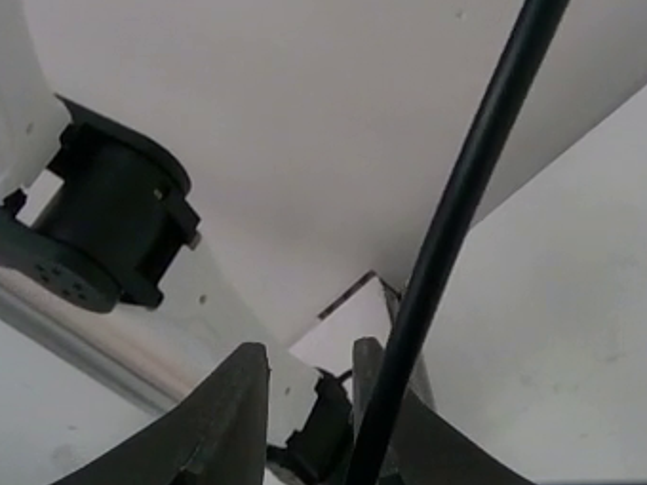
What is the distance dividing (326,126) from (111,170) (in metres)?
0.436

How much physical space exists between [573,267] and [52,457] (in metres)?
0.828

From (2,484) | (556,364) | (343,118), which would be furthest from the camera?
(2,484)

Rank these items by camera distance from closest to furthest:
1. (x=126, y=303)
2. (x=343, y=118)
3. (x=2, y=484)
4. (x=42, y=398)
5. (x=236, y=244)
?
(x=126, y=303), (x=343, y=118), (x=236, y=244), (x=42, y=398), (x=2, y=484)

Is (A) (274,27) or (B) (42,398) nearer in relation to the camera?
(A) (274,27)

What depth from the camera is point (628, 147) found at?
0.703 metres

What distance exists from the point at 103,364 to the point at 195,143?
383mm

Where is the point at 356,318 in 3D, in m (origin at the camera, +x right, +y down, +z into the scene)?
(0.039, 0.088, 0.871)

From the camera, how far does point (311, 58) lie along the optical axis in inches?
30.99

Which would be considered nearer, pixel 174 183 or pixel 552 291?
pixel 174 183

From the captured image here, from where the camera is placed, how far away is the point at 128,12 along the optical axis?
74.7 cm

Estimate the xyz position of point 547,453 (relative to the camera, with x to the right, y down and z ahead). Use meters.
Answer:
(0.165, 0.156, 0.548)

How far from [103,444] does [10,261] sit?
75.4 centimetres

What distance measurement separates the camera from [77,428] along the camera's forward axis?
108.9cm

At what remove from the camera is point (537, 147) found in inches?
33.98

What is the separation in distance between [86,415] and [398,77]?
657mm

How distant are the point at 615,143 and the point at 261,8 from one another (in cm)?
37.3

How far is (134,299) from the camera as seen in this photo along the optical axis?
0.425 meters

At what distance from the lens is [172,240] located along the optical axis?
1.466ft

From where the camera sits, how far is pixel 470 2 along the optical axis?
77.3 cm

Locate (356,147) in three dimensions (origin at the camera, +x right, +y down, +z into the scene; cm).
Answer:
(3.7, -10.6, 84.0)

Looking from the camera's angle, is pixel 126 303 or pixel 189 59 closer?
pixel 126 303

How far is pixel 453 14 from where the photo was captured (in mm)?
778
